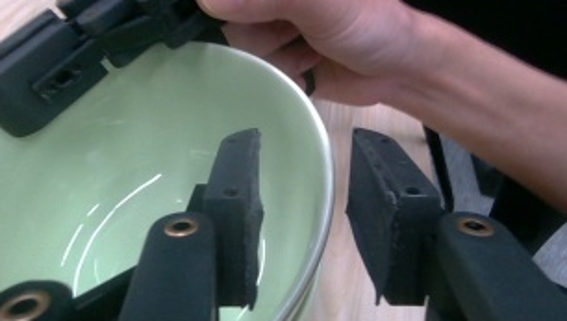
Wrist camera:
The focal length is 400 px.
Input: I'm trying to figure out if the surface at (52, 102) or the surface at (447, 245) is closer to the camera. Which?
(1) the surface at (447, 245)
(2) the surface at (52, 102)
Output: 1
Input: Please report the distance between the lens and the surface at (384, 236).
(1) 7.9 centimeters
(2) 12.9 centimeters
(3) 21.1 centimeters
Output: 1
Input: What's the distance from my viewpoint to the surface at (202, 164)?
(1) 17.4 centimeters
(2) 31.3 centimeters
(3) 101.3 centimeters
(4) 56.3 centimeters
Output: 1
Input: Need depth of the surface at (427, 295) from the camera.
(1) 40.7 centimeters
(2) 7.9 centimeters
(3) 13.6 centimeters
(4) 23.5 centimeters
Output: 2
Input: The surface at (82, 205): less than 7.7 centimeters from camera?
(1) Yes
(2) No
Output: 2
Input: I want to know how far the surface at (173, 108) is from the camera.
(1) 16.5 centimeters
(2) 11.3 centimeters
Output: 1
Input: How much is the distance from the surface at (173, 108) to the surface at (202, 164)?
(1) 5.1 centimeters
(2) 0.8 centimeters
(3) 2.7 centimeters
(4) 1.4 centimeters
Output: 3
